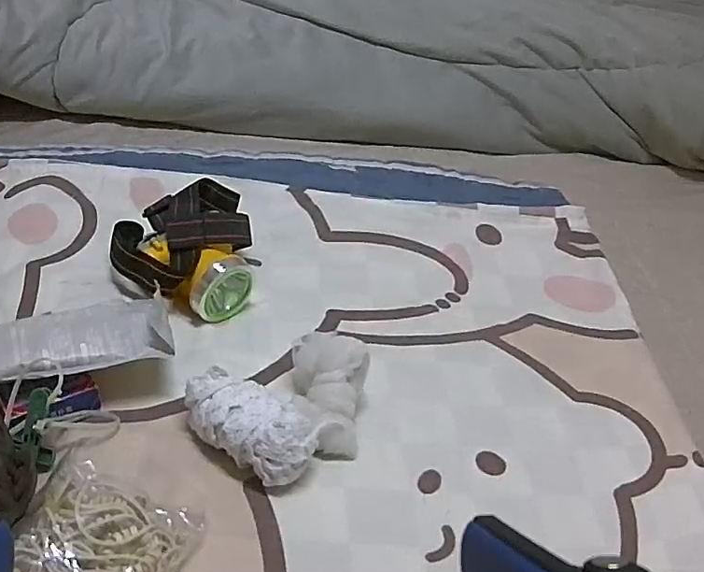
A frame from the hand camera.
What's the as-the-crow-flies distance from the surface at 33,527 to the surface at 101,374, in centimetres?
13.9 centimeters.

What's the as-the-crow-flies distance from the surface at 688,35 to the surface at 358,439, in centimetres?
77.4 centimeters.

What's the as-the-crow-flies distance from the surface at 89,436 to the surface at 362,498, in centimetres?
16.4 centimeters.

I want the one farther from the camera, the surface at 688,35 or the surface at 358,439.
The surface at 688,35.

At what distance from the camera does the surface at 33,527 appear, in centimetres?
30.2 centimeters.

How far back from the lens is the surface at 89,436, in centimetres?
38.3 centimeters.

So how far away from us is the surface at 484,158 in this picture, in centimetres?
78.1 centimeters.

